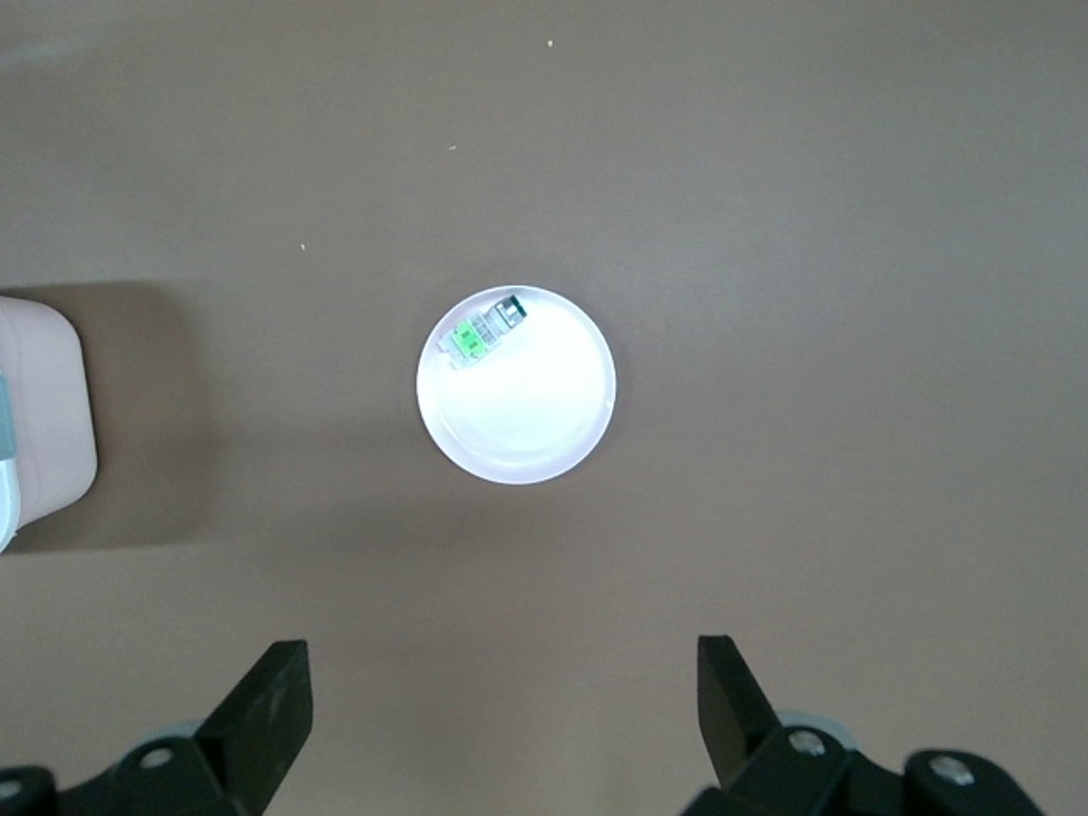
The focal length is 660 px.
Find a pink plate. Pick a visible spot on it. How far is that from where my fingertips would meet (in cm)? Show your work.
Where the fingertips would meet: at (504, 650), depth ≈ 16.4 cm
Pink plate: at (531, 422), depth ≈ 62.7 cm
Ahead = object depth - fingertip depth = 62.7 - 16.4 = 46.3 cm
Right of the fingertips ≈ -0.5 cm
Down from the fingertips ≈ -4.9 cm
Total distance = √(ahead² + right² + down²) = √(46.3² + (-0.5)² + (-4.9)²) = 46.6 cm
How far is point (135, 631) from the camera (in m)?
0.66
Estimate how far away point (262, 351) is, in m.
0.62
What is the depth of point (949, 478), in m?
0.63
